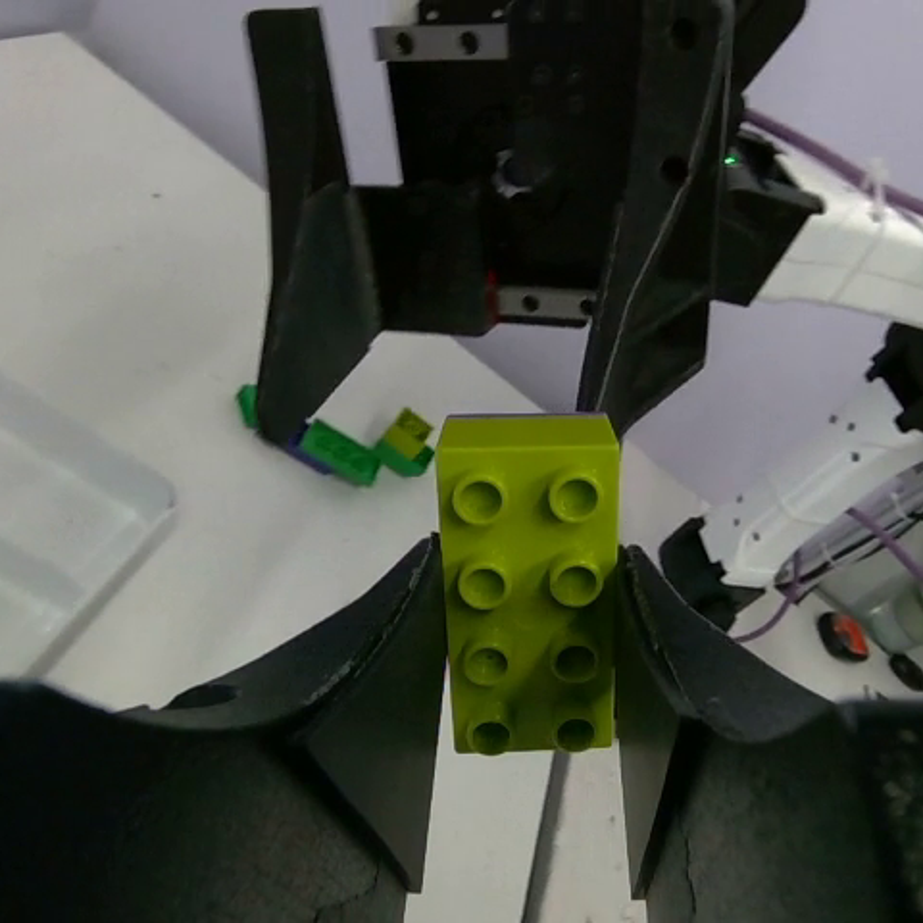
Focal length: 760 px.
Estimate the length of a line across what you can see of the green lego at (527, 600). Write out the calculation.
Actual size ≈ 6.4 cm
Endpoints: (527, 416), (527, 748)
Size in the image = 748 - 416 = 332 px
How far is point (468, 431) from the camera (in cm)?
13.4
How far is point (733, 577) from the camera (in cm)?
59.7
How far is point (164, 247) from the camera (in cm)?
62.7
